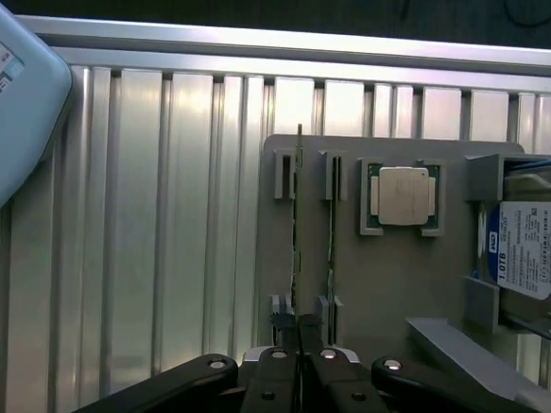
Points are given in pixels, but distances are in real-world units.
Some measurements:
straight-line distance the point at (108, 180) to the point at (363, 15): 1125 mm.
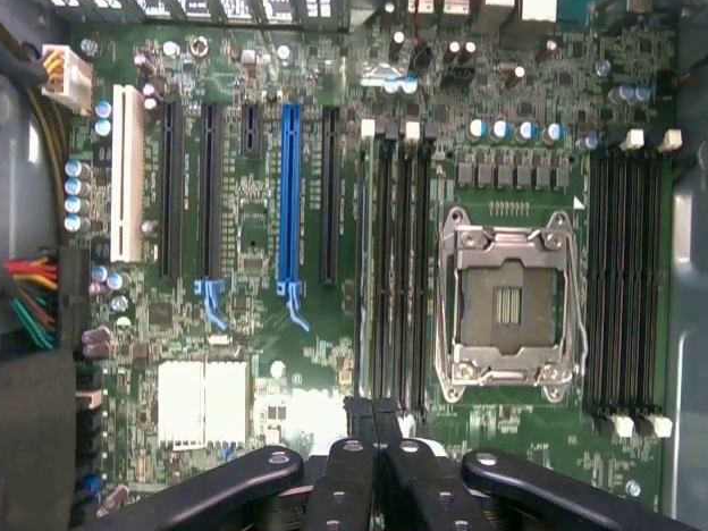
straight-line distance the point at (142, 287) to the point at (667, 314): 286 mm.
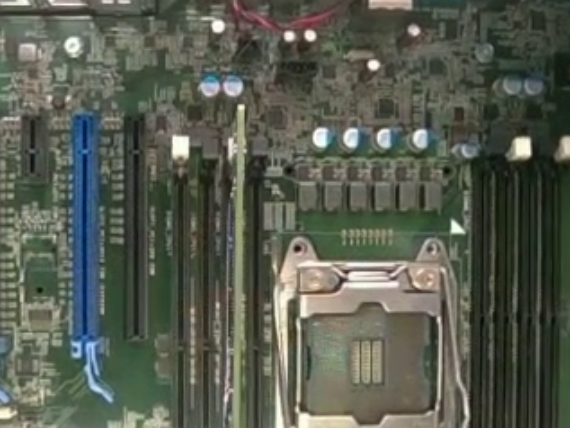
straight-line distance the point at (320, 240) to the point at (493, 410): 103 mm.
